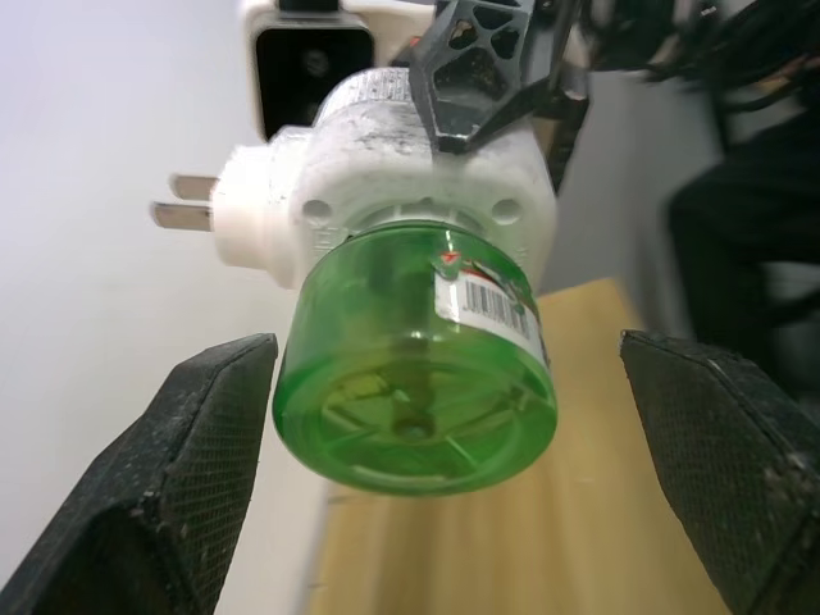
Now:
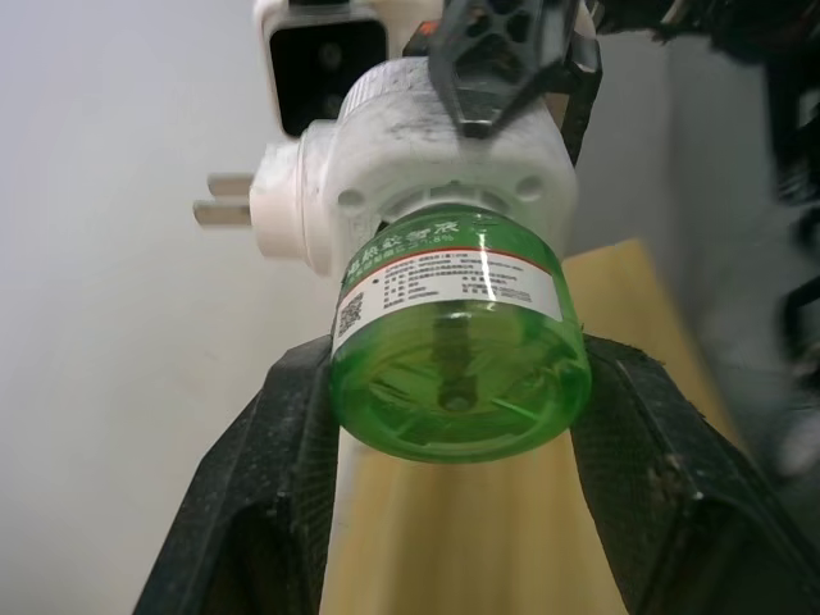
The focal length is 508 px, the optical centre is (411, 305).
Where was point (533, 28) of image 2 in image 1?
moved
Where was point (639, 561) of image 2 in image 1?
on the gripper
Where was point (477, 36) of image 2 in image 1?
moved
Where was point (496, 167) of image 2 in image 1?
moved
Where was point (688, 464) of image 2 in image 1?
on the gripper
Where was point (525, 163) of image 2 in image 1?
moved
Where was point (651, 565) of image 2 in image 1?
on the gripper
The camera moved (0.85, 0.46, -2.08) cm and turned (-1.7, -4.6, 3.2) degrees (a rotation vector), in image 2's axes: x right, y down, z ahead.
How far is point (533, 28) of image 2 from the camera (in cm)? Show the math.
In image 1: it moved, so can't triangulate
Depth ≈ 9.9 cm
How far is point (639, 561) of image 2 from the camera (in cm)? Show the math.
In image 1: it moves with the camera, so can't triangulate
Depth ≈ 6.5 cm
